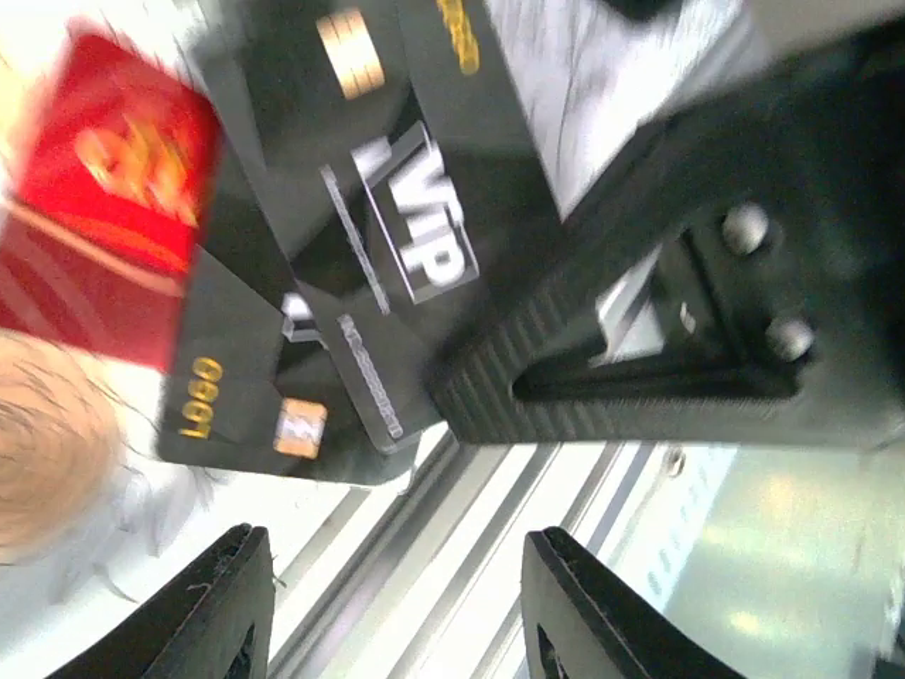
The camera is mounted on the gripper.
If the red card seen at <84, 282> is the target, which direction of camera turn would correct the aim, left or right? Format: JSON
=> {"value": "left"}
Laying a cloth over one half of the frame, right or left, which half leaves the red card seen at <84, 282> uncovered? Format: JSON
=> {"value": "right"}
